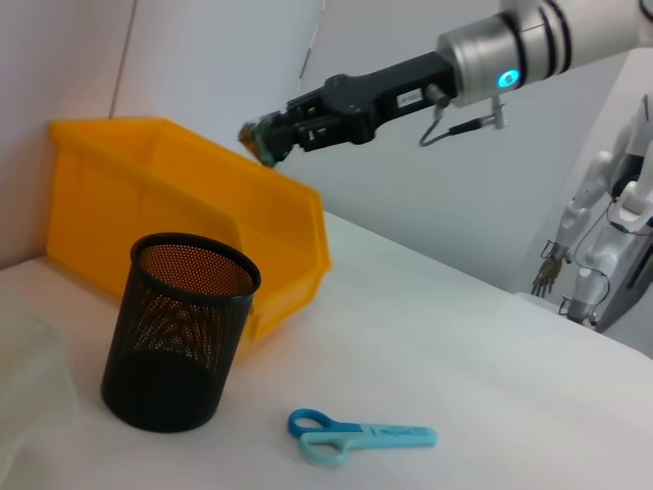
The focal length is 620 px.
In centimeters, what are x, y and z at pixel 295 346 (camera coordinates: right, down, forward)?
(-2.1, 8.6, 53.8)

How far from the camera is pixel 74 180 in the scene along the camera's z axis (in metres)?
0.494

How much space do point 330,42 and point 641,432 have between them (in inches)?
23.70

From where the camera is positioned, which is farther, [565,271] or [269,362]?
[565,271]

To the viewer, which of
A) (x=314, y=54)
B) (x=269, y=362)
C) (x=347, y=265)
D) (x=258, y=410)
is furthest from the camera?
(x=314, y=54)

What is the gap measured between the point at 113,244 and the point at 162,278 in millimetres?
95

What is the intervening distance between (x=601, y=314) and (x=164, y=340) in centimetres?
177.9

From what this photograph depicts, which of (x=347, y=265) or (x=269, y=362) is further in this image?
(x=347, y=265)

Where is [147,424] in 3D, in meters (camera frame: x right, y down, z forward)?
(-0.107, 0.110, 0.390)

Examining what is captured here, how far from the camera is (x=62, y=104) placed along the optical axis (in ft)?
1.618

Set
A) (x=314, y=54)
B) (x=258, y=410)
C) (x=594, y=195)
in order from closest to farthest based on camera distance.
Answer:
(x=258, y=410)
(x=314, y=54)
(x=594, y=195)

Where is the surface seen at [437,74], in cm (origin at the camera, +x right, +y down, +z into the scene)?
(8.9, -13.2, 47.4)

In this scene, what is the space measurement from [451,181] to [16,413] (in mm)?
653

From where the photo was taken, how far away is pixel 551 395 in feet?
2.008

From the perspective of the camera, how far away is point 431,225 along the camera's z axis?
2.902 ft

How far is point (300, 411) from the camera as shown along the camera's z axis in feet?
1.473

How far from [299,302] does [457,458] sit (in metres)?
0.178

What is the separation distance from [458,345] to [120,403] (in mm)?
367

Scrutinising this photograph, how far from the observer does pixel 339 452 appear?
16.93 inches

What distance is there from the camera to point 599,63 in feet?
2.515

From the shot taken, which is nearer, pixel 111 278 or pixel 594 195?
pixel 111 278

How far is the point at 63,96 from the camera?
19.31 inches

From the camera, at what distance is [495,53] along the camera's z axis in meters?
0.468
